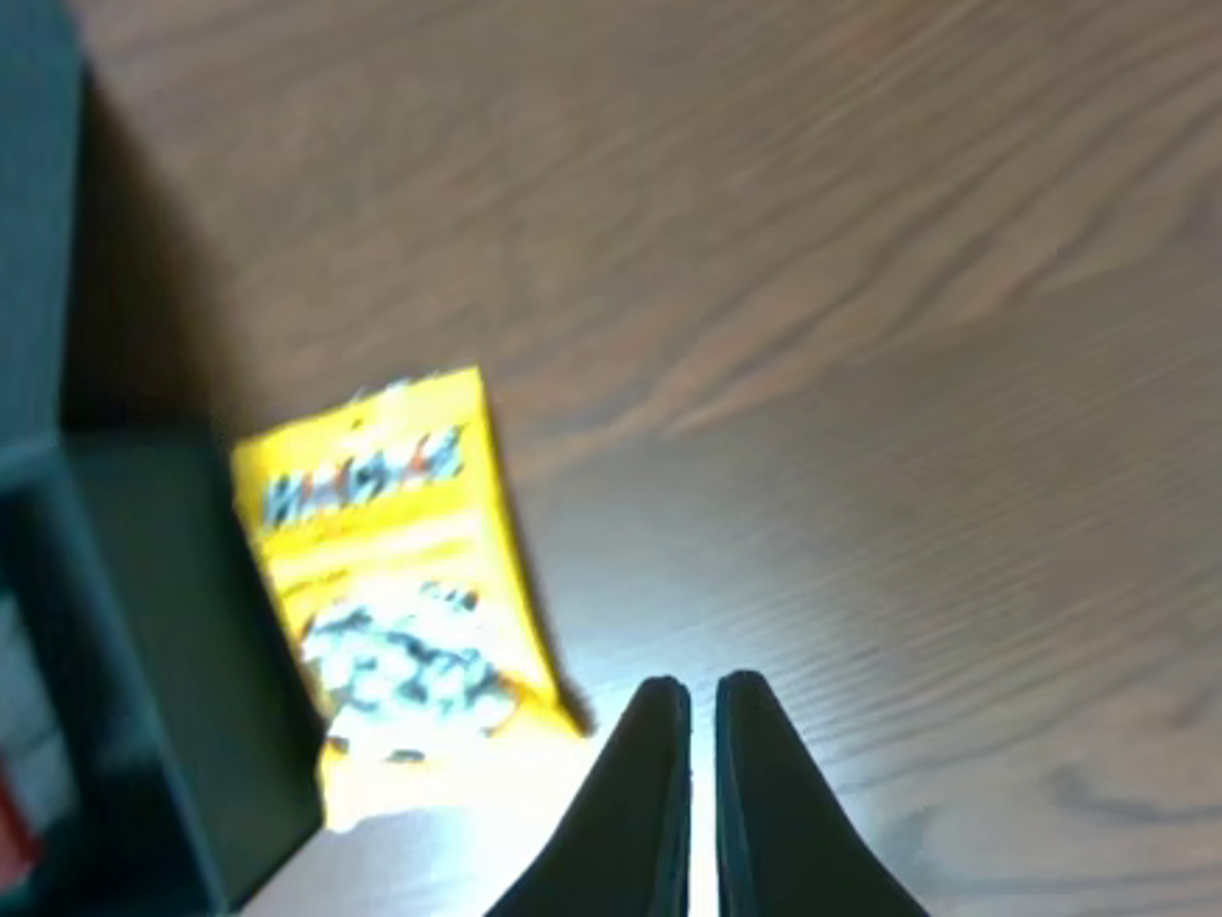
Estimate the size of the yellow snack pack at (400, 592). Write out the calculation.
True size ≈ 17.0 cm
Edges: (348, 405), (459, 801)
Size in pixels = √((459 − 348)² + (801 − 405)²) = 411 px
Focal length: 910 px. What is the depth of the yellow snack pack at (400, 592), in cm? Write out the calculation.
Depth = focal length × true size ÷ size in pixels = 910 × 17.0 ÷ 411 = 37.6 cm
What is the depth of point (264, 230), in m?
0.38
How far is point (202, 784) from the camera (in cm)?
32.4
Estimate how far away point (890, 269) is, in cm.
35.3
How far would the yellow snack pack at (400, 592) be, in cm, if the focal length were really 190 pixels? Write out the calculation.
Depth = focal length × true size ÷ size in pixels = 190 × 17.0 ÷ 411 = 7.9 cm
